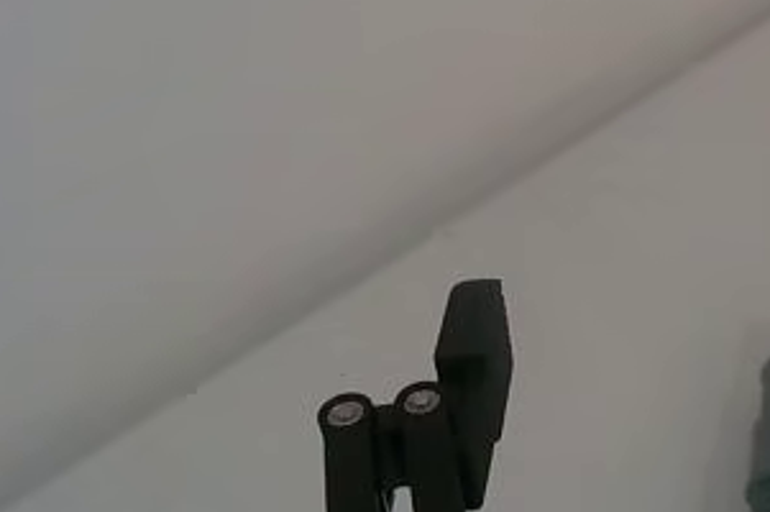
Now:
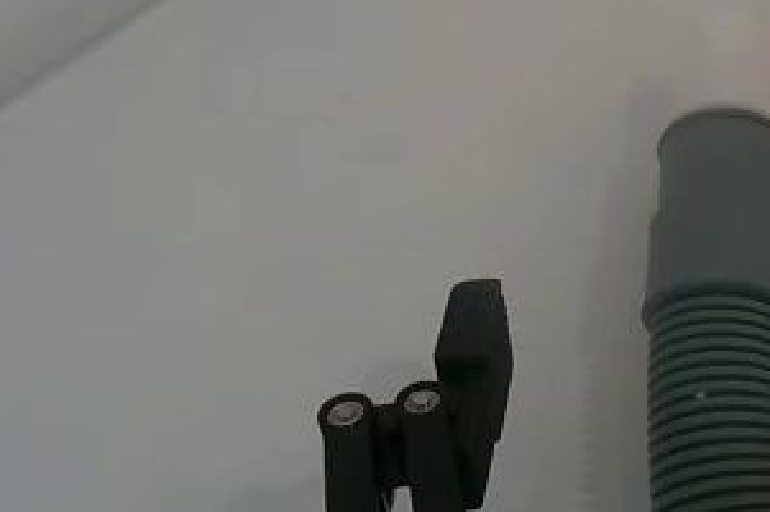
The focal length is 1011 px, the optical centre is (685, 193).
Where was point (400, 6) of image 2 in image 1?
[582, 270]
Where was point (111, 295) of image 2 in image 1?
hidden
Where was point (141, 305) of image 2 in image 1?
hidden
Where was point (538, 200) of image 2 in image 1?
[675, 411]
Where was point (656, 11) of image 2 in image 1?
[762, 278]
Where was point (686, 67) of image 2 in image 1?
out of view
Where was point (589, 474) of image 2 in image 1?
out of view
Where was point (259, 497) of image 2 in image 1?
out of view
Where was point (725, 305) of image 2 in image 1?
out of view
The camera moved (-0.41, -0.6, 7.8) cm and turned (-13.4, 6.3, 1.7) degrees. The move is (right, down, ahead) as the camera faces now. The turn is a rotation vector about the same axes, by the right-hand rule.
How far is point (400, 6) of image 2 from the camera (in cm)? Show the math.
In image 1: (582, 270)
Lens distortion: small
Without the rotation = (582, 270) rotated by (13.4, -6.3, -1.7) degrees = (465, 36)
Shift in x = 465 - 400 = 65 px
Pixels from centre = 465 - 685 = -220 px
Depth = (focal length × move right - pixels from centre × move ahead) / shift = (1011 × (-0.41) - (-220) × 7.8) / 65 = (-414.51 - (-1716)) / 65 = 1301.49 / 65 = 20.0 cm
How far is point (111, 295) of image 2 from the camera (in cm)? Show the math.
In image 1: hidden, so can't triangulate
Depth ≈ 16.5 cm
